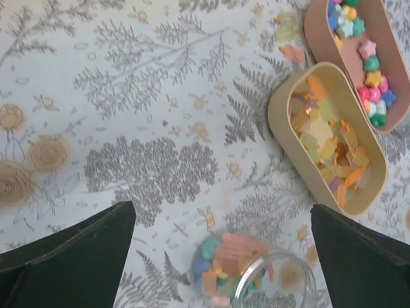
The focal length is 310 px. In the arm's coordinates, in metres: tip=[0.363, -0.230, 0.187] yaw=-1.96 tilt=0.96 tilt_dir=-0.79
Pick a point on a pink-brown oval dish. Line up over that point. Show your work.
Pink-brown oval dish: pixel (316, 18)
Spot straight below the gripper: (140, 187)
Offset right in the picture ≈ 0.186 m
Offset up in the picture ≈ 0.188 m
Picture right, in the arm's axes = (cos(yaw), sin(yaw)) = (cos(-1.96), sin(-1.96)) = (-0.379, -0.925)
Picture up, in the arm's axes = (-sin(yaw), cos(yaw)) = (0.925, -0.379)
Move = offset right * picture right + offset up * picture up = 0.186 * (-0.379, -0.925) + 0.188 * (0.925, -0.379) = (0.103, -0.243) m
New position = tip + move = (0.363, -0.230) + (0.103, -0.243) = (0.466, -0.473) m
Length of the move = sqrt(0.103^2 + (-0.243)^2) = 0.264 m
Already lined up (within 0.02 m)? 0.264 >= 0.02, so no
